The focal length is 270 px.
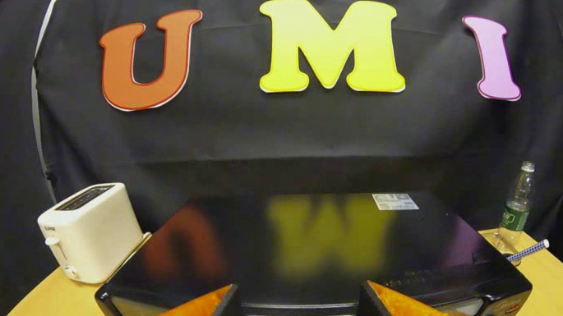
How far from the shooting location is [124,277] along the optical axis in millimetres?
145

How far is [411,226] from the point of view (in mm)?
204

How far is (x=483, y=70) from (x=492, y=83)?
0.145 feet

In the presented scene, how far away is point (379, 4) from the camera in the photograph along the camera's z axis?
49.8cm

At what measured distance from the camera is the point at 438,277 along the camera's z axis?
0.425 feet

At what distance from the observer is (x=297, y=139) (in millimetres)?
552

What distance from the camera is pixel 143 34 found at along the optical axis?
0.533 meters

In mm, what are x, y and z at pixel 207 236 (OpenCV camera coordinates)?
(-65, 75, 210)

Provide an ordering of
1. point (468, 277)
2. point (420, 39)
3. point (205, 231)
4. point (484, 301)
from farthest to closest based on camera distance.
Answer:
point (420, 39)
point (205, 231)
point (468, 277)
point (484, 301)

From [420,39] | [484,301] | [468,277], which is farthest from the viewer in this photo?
[420,39]

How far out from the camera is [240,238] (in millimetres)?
205

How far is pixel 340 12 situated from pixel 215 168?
1.634ft

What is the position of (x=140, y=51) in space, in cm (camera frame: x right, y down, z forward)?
(-35.6, -31.3, 54.0)

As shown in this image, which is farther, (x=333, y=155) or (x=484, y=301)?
(x=333, y=155)

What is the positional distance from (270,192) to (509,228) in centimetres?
51.3

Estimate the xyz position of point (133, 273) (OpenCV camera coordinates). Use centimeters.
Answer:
(-11.1, 9.1, 15.2)

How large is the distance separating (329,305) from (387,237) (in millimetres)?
92

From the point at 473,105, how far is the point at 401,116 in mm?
204

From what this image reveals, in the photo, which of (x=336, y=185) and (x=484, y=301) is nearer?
(x=484, y=301)

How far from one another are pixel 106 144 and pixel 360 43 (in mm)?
670

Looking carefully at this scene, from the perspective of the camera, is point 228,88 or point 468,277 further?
point 228,88

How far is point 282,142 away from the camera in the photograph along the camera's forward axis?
0.556 metres

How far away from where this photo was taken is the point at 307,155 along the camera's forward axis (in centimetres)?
55.6
